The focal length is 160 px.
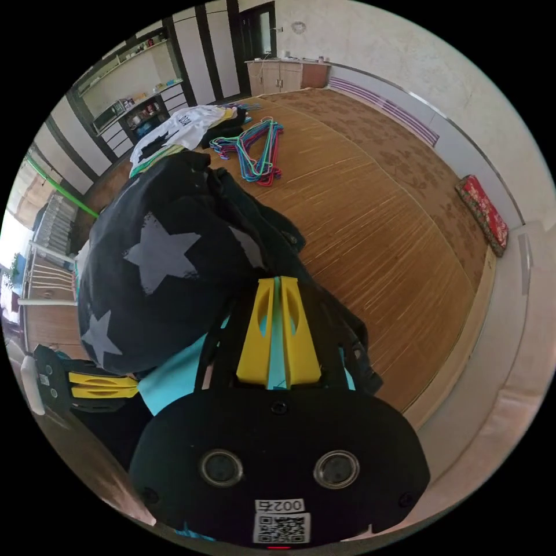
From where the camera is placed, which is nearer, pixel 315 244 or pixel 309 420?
pixel 309 420

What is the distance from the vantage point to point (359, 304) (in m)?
0.460

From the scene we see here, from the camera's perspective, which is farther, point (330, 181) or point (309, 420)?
point (330, 181)

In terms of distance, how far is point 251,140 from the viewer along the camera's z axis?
627 millimetres

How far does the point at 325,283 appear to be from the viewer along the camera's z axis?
1.571ft

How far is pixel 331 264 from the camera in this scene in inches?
19.53

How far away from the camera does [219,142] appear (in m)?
0.554

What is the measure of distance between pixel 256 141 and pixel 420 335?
3.671 ft

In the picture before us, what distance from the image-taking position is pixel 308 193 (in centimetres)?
57.6

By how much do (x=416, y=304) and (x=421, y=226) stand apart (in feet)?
1.230

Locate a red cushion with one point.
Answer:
(483, 214)

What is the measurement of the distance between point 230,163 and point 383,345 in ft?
3.165

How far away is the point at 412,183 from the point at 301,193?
0.668 meters

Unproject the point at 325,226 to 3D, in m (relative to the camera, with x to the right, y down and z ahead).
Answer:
(0.158, -0.191, 0.534)

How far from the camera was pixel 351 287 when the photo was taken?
0.475 m

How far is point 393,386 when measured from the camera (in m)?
0.392

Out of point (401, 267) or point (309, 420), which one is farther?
point (401, 267)

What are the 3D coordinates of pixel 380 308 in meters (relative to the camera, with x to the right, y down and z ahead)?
(0.315, 0.086, 0.454)
